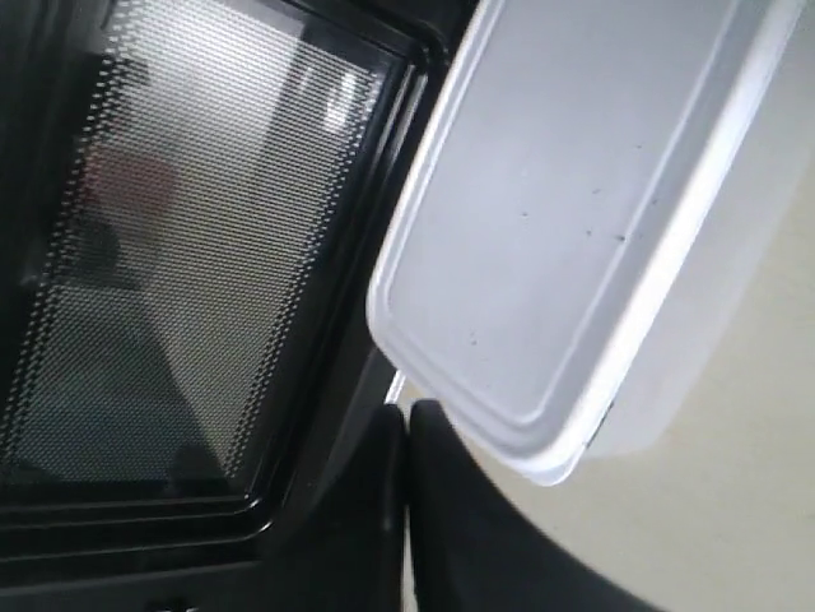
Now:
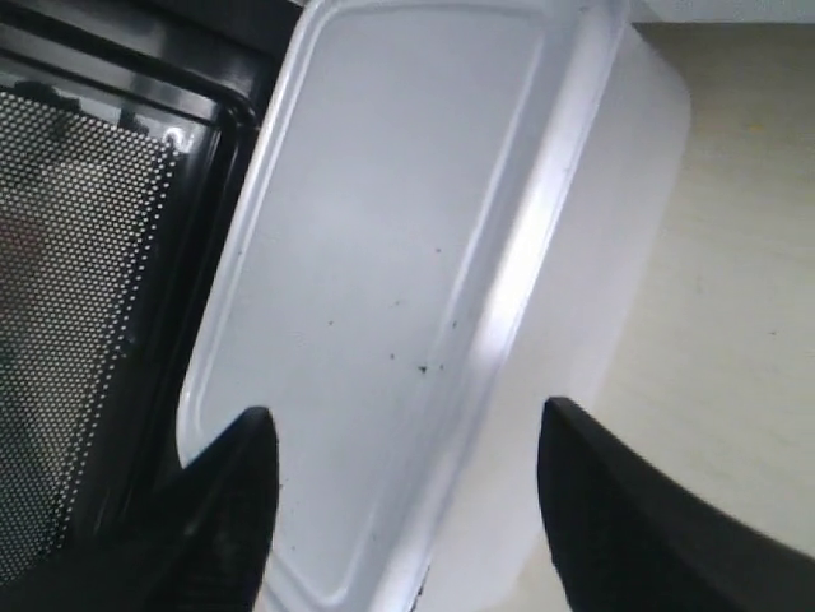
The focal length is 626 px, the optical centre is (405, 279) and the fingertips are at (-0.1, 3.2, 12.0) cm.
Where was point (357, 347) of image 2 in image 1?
[554, 230]
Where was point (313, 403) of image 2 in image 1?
[506, 277]
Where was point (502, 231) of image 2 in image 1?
[705, 125]
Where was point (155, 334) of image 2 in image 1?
[341, 248]
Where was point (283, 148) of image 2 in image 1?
[478, 67]
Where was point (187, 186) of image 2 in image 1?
[382, 113]
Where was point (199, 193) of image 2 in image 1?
[390, 120]
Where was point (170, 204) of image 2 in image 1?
[367, 129]
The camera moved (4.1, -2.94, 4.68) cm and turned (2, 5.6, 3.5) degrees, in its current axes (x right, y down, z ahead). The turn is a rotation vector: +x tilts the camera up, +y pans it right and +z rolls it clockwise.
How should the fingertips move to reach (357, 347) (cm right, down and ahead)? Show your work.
In image 1: (554, 230)
Lens distortion: small
With the camera's turn undone = (554, 230) rotated by (-2, -5.6, -3.5) degrees = (488, 246)
Parallax in x = 488 - 357 = 131 px
Pixels from centre = 488 - 405 = 83 px
Depth = (focal length · move right - pixels from centre · move ahead) / parallax = (626 · 4.1 - 83 · 4.68) / 131 = (2566.6 - 388.44) / 131 = 2178.16 / 131 = 16.6 cm
Right of the camera = (x - centre x) · depth / focal length = (357 - 405) · 16.6 / 626 = -1.3 cm
Down from the camera = (y - centre y) · depth / focal length = (347 - 279) · 16.6 / 626 = 1.8 cm
From the fingertips = (right, down, depth) - fingertips = (-1.3, 1.8, 16.6) - (-0.1, 3.2, 12.0) = (-1.2, -1.4, 4.6) cm
Between the fingers? no
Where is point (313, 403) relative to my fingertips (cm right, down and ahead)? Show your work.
In image 1: (506, 277)
Lens distortion: small
With the camera's turn undone = (506, 277) rotated by (-2, -5.6, -3.5) degrees = (444, 295)
Parallax in x = 444 - 313 = 131 px
Pixels from centre = 444 - 405 = 39 px
Depth = (focal length · move right - pixels from centre · move ahead) / parallax = (626 · 4.1 - 39 · 4.68) / 131 = (2566.6 - 182.52) / 131 = 2384.08 / 131 = 18.2 cm
Right of the camera = (x - centre x) · depth / focal length = (313 - 405) · 18.2 / 626 = -2.7 cm
Down from the camera = (y - centre y) · depth / focal length = (403 - 279) · 18.2 / 626 = 3.6 cm
From the fingertips = (right, down, depth) - fingertips = (-2.7, 3.6, 18.2) - (-0.1, 3.2, 12.0) = (-2.6, 0.4, 6.2) cm
Between the fingers? no
